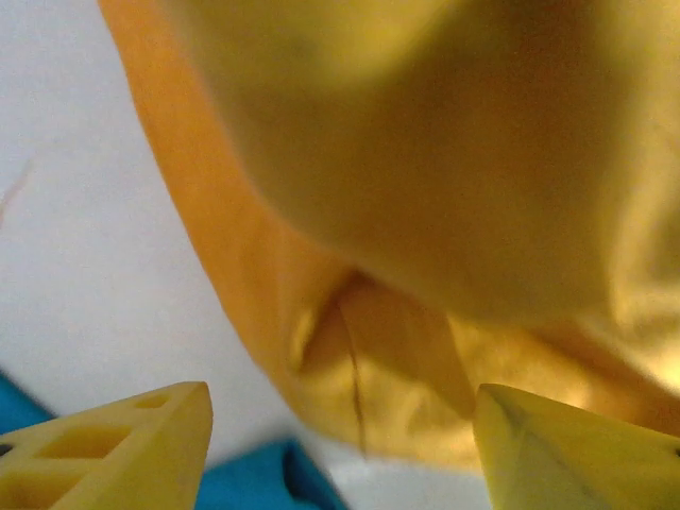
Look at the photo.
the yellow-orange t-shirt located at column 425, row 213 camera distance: 10.5 cm.
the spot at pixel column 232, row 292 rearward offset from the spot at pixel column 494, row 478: 3.4 cm.
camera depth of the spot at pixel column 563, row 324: 10.6 cm.
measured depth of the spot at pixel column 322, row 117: 10.2 cm.
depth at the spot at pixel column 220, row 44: 10.0 cm.
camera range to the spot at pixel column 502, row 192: 10.2 cm.
